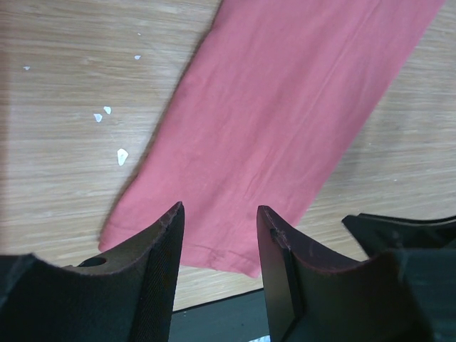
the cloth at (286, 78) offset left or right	2.6 inches to the right.
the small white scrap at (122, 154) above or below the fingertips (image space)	Above.
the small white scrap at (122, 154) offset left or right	3.8 inches to the left.
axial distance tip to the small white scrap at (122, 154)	3.9 inches.
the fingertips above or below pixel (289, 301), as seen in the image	Above.
